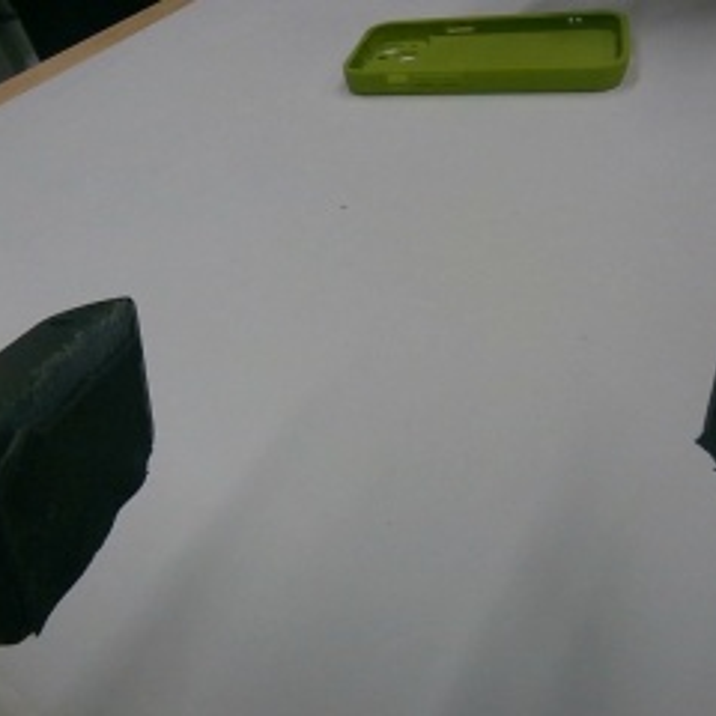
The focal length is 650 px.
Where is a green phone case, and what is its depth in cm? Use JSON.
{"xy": [526, 67], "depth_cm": 36.6}
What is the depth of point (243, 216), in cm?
29.4
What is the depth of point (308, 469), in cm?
19.2
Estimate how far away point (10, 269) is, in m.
0.288
